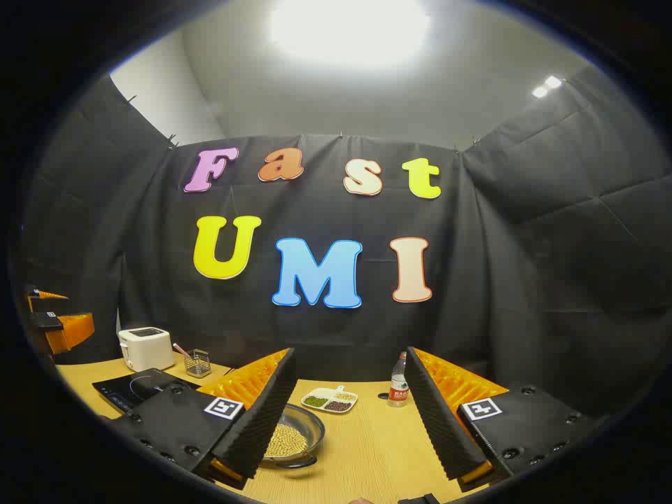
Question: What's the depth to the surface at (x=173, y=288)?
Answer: It's about 34 inches away.

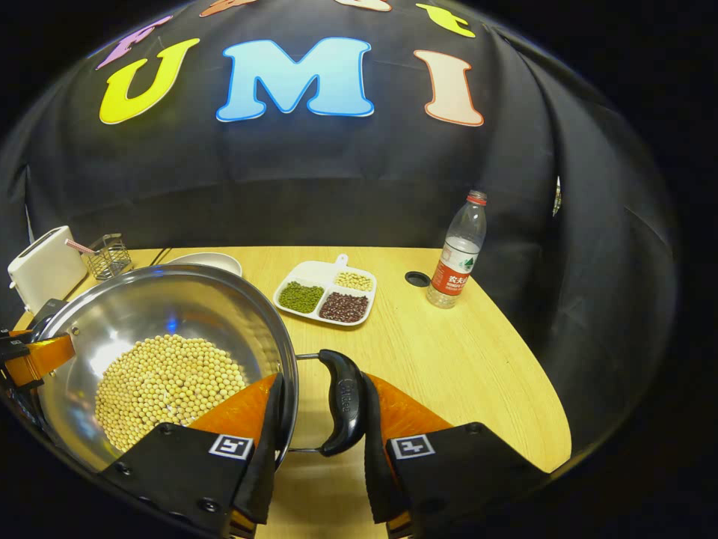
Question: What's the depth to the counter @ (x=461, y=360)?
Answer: It's about 13 inches away.

